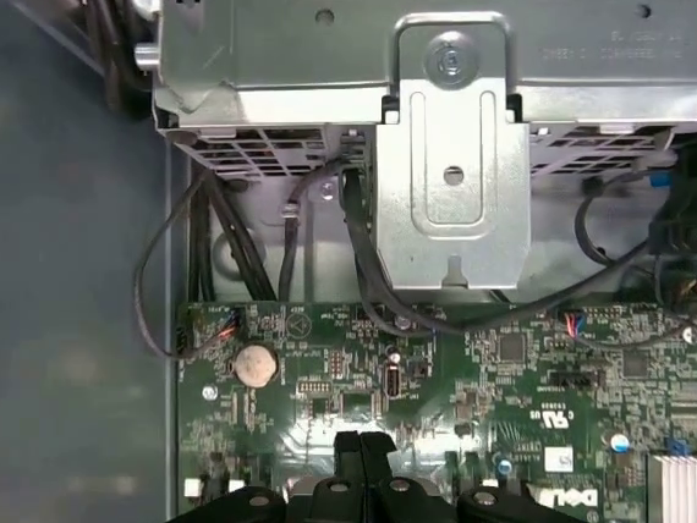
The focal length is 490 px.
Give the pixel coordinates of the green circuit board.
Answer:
(479,373)

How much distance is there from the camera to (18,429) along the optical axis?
4.67 inches

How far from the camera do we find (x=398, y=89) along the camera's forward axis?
0.157m

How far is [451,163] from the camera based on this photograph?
0.507 ft

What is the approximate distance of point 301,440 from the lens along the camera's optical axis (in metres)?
0.234

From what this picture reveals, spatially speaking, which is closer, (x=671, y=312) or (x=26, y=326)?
(x=26, y=326)

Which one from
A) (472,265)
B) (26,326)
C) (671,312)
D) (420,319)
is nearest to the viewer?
(26,326)

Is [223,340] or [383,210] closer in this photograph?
[383,210]

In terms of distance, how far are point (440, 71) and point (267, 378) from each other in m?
0.153

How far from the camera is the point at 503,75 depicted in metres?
0.155

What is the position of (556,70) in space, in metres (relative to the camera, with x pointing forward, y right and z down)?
(0.156, 0.066, -0.061)

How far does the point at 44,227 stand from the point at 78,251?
1.9cm

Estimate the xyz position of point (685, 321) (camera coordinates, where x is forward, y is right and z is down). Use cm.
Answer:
(23.2, 15.8, 2.9)

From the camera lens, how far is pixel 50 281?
0.137m

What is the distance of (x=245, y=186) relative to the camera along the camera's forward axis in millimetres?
251

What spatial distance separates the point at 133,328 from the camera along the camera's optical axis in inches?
7.62

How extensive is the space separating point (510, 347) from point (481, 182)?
4.32 inches

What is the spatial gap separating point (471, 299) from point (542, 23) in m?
0.126
